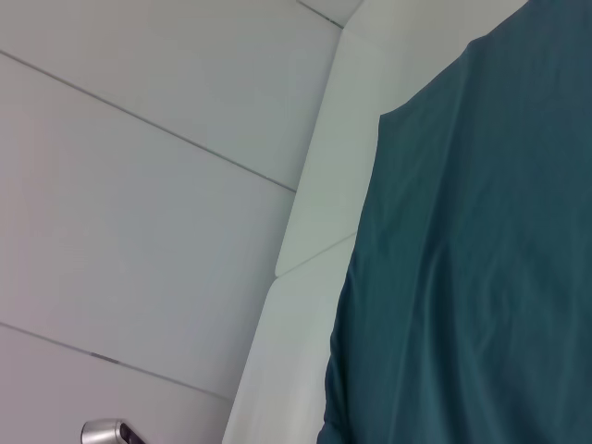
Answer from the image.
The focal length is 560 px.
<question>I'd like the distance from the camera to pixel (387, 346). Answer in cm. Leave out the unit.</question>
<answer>52.4</answer>
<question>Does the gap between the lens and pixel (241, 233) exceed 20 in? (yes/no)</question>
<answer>Yes.</answer>
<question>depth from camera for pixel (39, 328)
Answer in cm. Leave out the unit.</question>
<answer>86.0</answer>
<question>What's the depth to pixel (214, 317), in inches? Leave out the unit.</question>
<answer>37.9</answer>
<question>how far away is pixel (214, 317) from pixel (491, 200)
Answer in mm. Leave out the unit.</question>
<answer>611</answer>
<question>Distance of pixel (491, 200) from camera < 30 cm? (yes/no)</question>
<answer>No.</answer>
